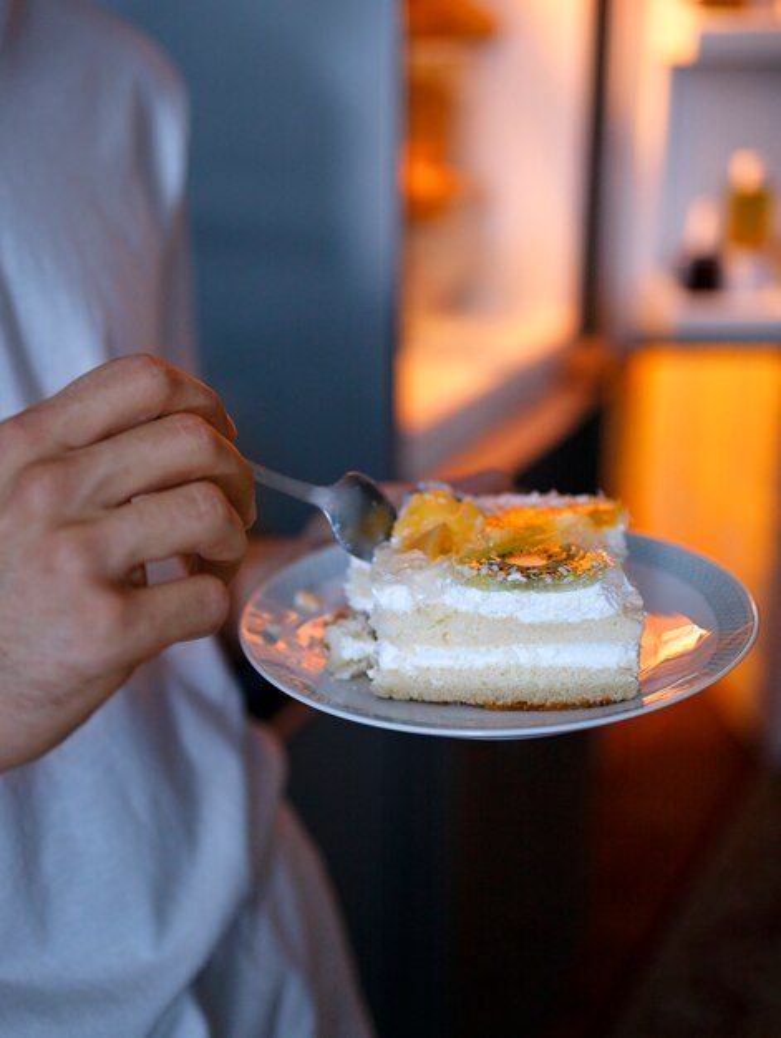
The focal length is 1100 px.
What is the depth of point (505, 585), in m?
0.614
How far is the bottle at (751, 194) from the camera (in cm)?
221.1
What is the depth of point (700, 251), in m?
2.234
